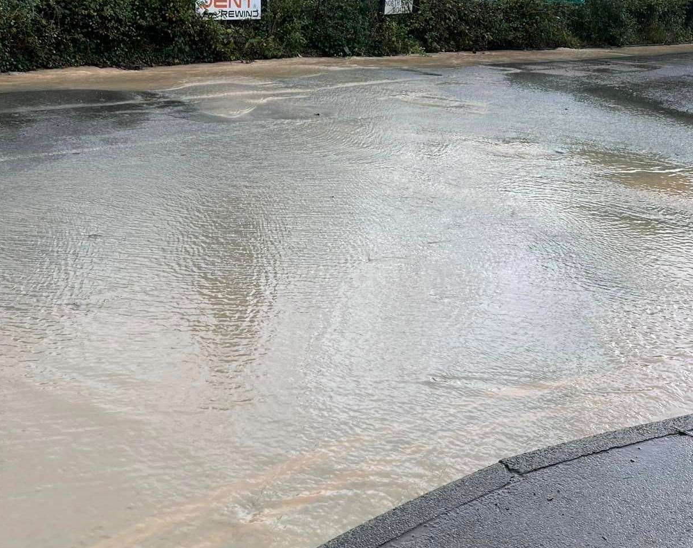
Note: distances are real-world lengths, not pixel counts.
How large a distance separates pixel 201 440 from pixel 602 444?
1.54m

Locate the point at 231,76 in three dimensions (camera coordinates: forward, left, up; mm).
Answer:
(12352, 1794, 3079)

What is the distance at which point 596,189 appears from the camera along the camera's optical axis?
654 centimetres

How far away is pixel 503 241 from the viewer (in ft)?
16.8

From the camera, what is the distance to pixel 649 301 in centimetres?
440

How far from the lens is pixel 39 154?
22.2ft

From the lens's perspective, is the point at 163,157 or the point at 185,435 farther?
the point at 163,157

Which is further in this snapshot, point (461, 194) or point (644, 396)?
point (461, 194)

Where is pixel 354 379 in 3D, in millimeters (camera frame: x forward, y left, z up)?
(3408, -35, -458)

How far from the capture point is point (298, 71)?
1320 centimetres

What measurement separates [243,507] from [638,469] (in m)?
1.46

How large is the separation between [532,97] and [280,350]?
874 centimetres

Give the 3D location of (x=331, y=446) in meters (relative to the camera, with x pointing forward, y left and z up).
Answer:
(2.95, 0.06, -0.64)

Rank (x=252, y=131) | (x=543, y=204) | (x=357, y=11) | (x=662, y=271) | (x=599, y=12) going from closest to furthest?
(x=662, y=271) → (x=543, y=204) → (x=252, y=131) → (x=357, y=11) → (x=599, y=12)

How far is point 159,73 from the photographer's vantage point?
12.5 metres

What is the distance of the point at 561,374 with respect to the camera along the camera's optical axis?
11.7 feet

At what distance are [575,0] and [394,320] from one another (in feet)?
63.4

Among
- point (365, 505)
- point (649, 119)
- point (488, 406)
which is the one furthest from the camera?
point (649, 119)

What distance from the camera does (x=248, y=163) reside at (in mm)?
6728

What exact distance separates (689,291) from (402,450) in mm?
2442

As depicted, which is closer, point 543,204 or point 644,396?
point 644,396

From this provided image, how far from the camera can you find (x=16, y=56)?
11.8 meters

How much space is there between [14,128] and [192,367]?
17.6 feet
